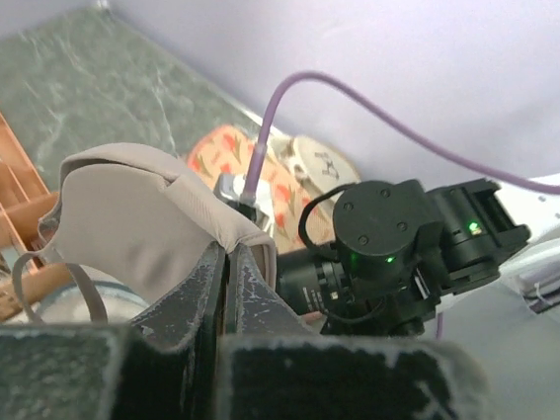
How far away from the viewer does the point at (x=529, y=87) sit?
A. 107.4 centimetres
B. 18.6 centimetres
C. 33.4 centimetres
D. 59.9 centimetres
D
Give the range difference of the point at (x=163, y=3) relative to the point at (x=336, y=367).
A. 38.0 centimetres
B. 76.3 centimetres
B
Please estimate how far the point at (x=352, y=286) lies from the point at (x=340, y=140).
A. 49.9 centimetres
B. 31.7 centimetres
A
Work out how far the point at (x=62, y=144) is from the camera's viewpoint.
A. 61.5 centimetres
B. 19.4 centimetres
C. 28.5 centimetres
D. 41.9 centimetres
A
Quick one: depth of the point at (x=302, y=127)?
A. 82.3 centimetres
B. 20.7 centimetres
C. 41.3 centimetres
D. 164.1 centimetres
A
